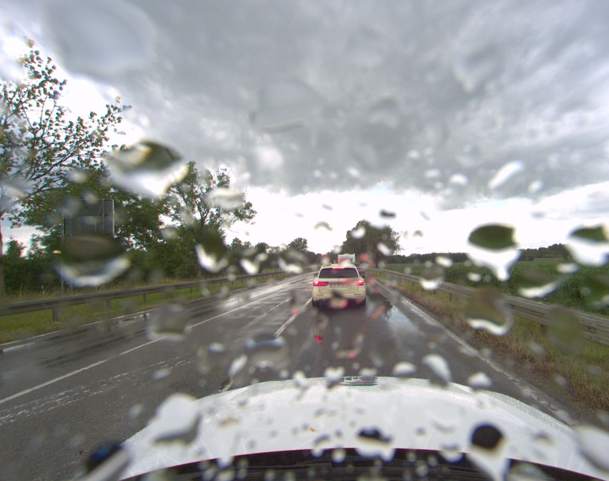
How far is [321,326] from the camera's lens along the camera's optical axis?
31.3 ft

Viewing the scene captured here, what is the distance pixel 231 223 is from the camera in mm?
31791

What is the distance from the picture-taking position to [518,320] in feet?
20.9

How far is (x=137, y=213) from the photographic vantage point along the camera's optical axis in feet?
110

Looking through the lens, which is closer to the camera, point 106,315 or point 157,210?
point 106,315

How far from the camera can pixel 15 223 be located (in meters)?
13.4

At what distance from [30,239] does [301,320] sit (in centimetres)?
3639

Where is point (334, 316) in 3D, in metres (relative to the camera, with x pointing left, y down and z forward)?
(-0.94, 2.24, 9.11)

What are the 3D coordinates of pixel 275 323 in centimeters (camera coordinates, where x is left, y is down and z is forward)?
(67, 205, 780)

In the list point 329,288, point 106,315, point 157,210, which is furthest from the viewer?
point 157,210

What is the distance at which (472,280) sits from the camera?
990 inches

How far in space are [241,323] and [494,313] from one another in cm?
649

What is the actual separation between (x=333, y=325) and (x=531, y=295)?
13.3 metres

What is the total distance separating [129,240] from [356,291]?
30388 mm

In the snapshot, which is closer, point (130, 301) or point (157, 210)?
point (130, 301)

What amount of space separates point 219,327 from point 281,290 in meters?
10.7

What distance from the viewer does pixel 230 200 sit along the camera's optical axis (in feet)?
89.3

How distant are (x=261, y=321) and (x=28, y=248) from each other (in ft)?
101

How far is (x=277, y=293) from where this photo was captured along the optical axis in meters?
16.5

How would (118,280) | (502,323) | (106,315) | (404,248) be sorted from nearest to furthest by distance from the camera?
1. (502,323)
2. (106,315)
3. (118,280)
4. (404,248)

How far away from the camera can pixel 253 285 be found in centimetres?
2429

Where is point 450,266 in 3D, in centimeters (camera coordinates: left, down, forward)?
(-1673, 290, 3336)

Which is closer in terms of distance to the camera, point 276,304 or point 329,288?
point 329,288
